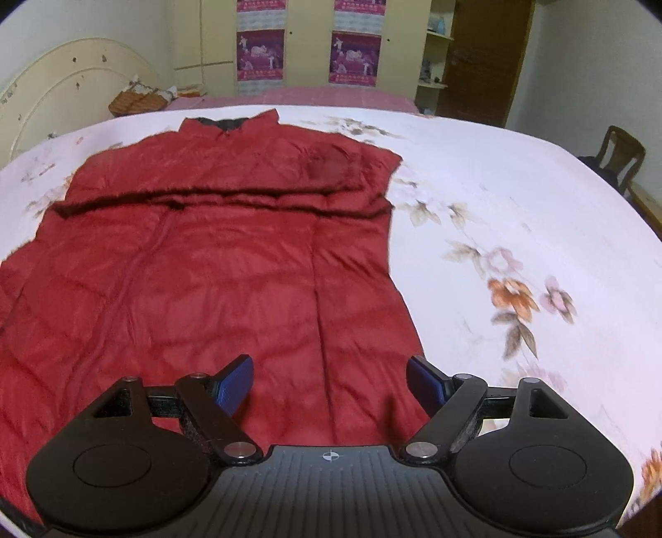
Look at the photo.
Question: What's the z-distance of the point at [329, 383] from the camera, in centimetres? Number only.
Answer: 18.3

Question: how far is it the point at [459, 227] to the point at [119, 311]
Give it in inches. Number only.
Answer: 13.7

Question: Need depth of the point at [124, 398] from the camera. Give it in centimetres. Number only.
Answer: 7.3

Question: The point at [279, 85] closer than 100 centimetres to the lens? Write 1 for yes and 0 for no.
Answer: 0

